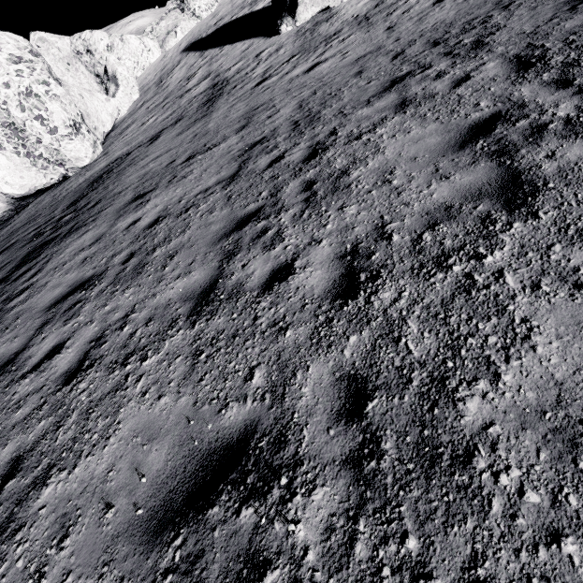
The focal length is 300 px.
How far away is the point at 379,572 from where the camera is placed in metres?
1.77

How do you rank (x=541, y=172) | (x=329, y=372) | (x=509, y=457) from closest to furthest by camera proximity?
(x=509, y=457), (x=329, y=372), (x=541, y=172)

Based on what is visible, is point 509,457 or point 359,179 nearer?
point 509,457

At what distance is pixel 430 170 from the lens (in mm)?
4367

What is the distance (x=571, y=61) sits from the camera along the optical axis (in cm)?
500

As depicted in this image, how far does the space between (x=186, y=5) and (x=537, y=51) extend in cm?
4056

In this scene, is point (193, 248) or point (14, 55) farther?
point (14, 55)

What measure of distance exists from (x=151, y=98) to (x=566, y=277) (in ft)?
103

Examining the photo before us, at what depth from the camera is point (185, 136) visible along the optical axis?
42.6 feet

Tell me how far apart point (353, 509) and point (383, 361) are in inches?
44.5

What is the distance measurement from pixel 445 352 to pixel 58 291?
7814 millimetres

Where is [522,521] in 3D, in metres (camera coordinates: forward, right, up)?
(1.70, 1.30, -1.30)

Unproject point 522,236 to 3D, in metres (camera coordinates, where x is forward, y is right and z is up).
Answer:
(3.00, 2.30, 0.55)

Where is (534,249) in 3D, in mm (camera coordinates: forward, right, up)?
(2844, 2294, 397)

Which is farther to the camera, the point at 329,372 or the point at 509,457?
the point at 329,372

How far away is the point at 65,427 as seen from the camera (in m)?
3.62

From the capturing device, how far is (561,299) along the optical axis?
244 centimetres

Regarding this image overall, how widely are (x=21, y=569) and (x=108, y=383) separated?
178 centimetres

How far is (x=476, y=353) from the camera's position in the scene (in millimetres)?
2404

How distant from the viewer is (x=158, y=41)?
32992 millimetres

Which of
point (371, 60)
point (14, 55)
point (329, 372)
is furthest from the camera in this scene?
point (14, 55)

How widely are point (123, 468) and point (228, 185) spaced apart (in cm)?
596

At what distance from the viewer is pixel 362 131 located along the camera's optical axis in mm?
6276
